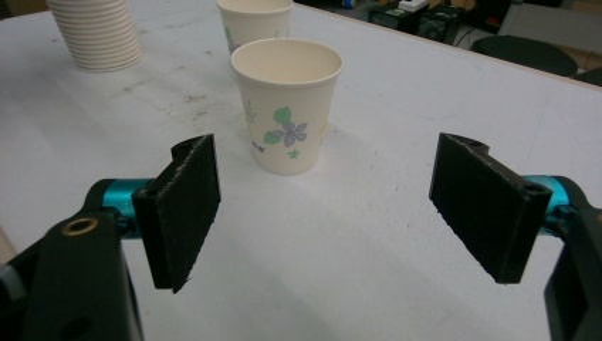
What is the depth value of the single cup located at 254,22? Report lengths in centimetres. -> Approximately 27.4 cm
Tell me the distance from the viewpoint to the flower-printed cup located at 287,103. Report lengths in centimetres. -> Approximately 19.0 cm
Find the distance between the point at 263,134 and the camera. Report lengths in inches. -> Approximately 8.4 in
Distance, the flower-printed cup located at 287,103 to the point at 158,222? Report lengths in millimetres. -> Approximately 135 mm
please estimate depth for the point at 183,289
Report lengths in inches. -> Approximately 6.6 in
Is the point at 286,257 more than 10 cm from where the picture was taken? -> Yes
